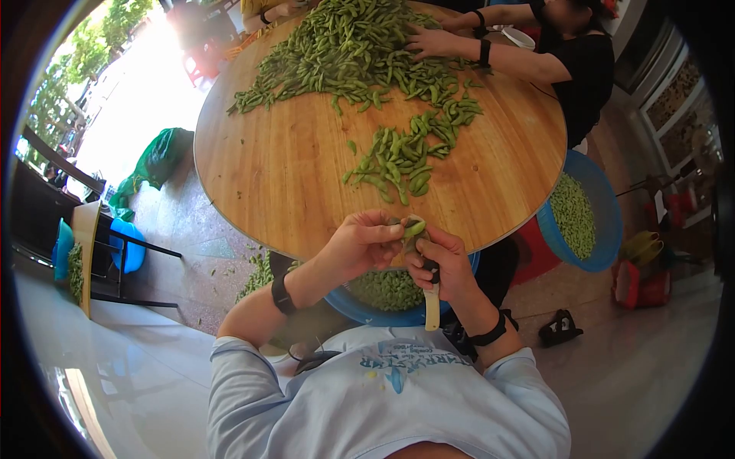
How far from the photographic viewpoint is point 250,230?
41.8 cm

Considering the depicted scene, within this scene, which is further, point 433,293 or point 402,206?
point 402,206

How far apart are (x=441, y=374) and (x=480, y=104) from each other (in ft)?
1.82

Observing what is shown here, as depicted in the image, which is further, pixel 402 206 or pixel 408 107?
pixel 408 107

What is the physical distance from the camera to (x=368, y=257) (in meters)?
0.33

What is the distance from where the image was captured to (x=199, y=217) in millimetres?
1280

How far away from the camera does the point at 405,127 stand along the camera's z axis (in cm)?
46.4

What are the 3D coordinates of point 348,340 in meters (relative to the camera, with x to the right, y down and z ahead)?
(-0.046, 0.236, 0.425)

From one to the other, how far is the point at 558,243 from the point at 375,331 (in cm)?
53.6

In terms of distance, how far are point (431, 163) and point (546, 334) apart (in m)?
1.13

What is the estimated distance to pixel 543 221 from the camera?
56.7 cm

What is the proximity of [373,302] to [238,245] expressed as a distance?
989 millimetres

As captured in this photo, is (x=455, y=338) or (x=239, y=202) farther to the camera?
(x=239, y=202)

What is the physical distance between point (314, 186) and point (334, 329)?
0.32 meters

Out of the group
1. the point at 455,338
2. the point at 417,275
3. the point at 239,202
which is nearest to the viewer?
the point at 417,275

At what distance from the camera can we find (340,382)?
227 millimetres

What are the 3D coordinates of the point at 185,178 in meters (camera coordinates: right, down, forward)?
(-1.451, -0.333, 1.388)

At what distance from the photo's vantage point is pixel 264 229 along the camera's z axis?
0.42 m

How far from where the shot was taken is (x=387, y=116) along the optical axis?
47.3 cm

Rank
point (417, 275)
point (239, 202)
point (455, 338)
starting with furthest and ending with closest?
point (239, 202), point (455, 338), point (417, 275)

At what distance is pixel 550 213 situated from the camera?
1.654 ft

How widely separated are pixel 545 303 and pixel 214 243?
1954mm

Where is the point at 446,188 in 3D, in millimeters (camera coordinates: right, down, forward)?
(138, -60, 416)
